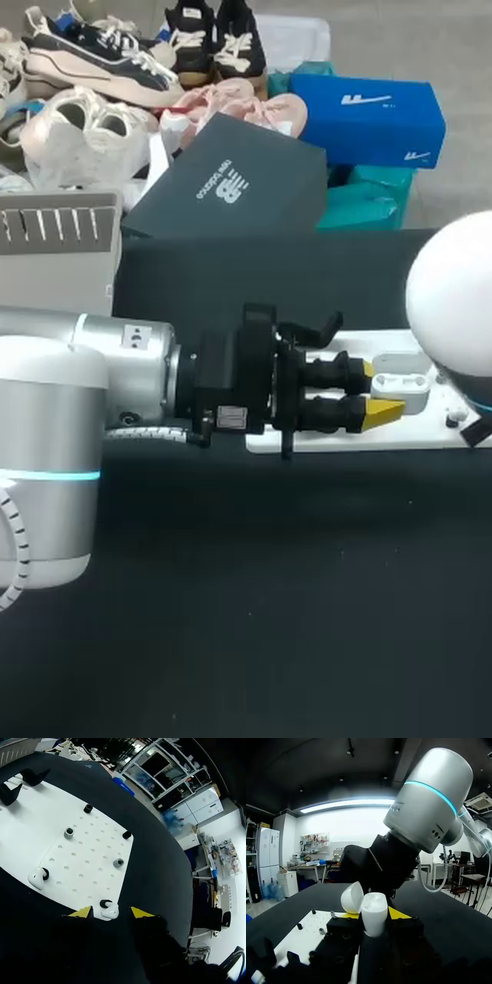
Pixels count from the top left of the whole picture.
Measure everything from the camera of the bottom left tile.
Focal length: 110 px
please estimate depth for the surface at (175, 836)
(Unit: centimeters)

That's 241.5 centimeters.

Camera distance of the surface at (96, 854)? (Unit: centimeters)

About 14.4 centimeters from the camera.

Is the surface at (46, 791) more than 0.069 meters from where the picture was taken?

Yep.

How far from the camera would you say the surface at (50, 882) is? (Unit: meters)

0.096 meters.

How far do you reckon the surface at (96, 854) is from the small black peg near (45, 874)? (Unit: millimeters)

roughly 75 millimeters

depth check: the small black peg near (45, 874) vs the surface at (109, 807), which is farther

The surface at (109, 807) is the farther one.

